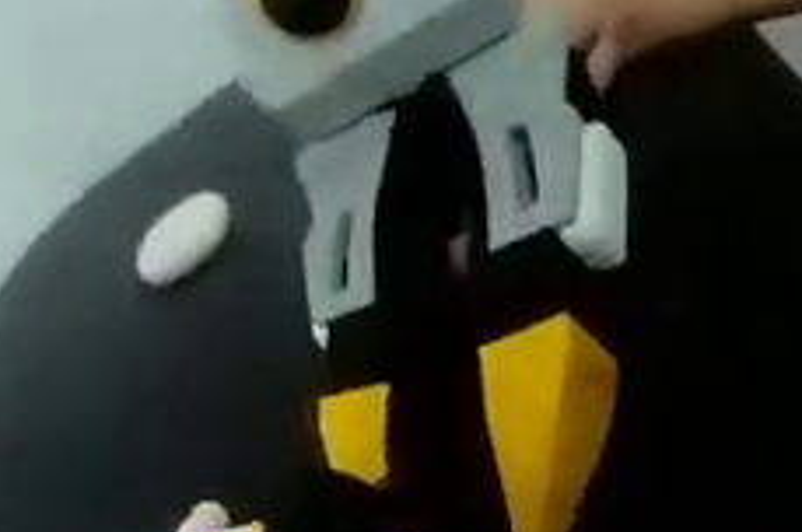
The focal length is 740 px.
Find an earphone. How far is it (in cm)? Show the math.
Location: (180, 243)
Endpoints: (141, 281), (226, 197)
Span in pixels = √((226 - 141)² + (281 - 197)²) = 120 px
True span ≈ 6.8 cm
Depth = focal length × true span / span in pixels = 740 × 6.8 / 120 = 41.9 cm
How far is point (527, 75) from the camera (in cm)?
18.1
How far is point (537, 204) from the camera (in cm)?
15.7
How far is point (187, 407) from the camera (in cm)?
29.7
